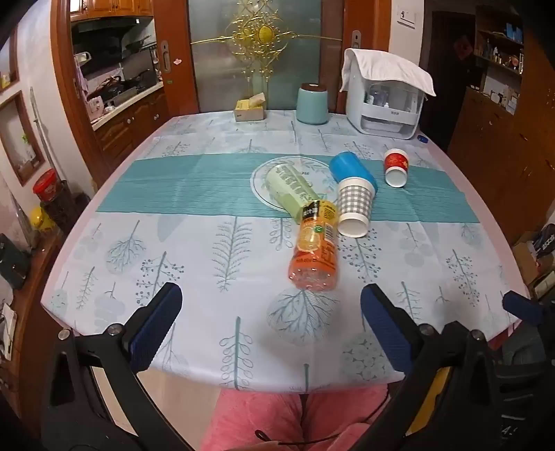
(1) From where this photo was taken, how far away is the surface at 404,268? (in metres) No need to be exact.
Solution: about 0.31 metres
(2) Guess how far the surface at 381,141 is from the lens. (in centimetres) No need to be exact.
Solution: about 65 centimetres
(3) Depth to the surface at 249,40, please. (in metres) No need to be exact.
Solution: about 0.64 metres
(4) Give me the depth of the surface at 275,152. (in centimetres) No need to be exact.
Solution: about 57 centimetres
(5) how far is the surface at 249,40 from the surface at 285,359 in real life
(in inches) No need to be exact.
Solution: about 39 inches
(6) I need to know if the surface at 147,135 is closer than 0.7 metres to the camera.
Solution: no
